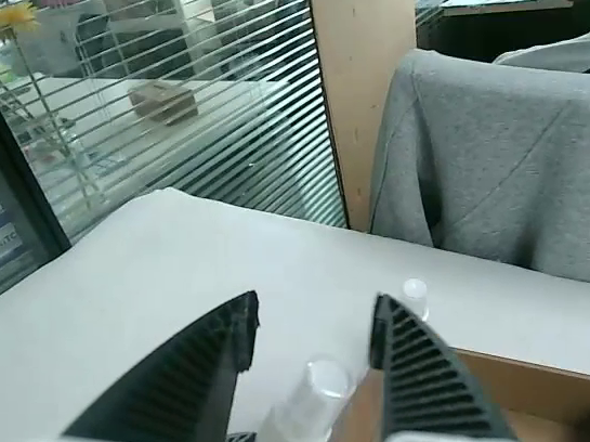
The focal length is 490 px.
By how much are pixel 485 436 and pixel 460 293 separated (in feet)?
1.458

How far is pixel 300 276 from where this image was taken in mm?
566

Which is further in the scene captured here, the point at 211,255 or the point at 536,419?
the point at 211,255

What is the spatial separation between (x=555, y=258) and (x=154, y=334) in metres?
0.436

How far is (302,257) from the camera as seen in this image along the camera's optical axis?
594mm

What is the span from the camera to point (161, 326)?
52.2cm

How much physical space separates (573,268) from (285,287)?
30.9 centimetres

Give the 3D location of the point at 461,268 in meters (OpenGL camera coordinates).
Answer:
(0.182, -0.051, -0.533)

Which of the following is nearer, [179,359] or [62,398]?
[179,359]

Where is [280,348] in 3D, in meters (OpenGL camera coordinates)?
(-0.014, -0.126, -0.482)

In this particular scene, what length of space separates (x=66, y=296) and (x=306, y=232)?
306mm

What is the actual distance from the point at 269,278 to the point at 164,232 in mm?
208

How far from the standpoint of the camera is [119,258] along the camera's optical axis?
0.660 metres

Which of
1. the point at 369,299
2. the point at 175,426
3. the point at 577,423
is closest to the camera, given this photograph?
the point at 175,426

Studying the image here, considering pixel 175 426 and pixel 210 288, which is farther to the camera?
pixel 210 288

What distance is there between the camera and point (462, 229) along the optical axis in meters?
0.597

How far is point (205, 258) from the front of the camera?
0.628 meters

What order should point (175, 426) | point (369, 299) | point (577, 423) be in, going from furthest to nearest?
point (369, 299)
point (577, 423)
point (175, 426)

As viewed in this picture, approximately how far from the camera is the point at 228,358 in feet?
0.367

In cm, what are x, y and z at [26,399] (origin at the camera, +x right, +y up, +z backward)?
(-26.1, -17.4, -47.3)

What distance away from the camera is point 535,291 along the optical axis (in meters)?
0.483

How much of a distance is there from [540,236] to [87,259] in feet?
1.847

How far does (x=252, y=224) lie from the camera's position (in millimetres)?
673
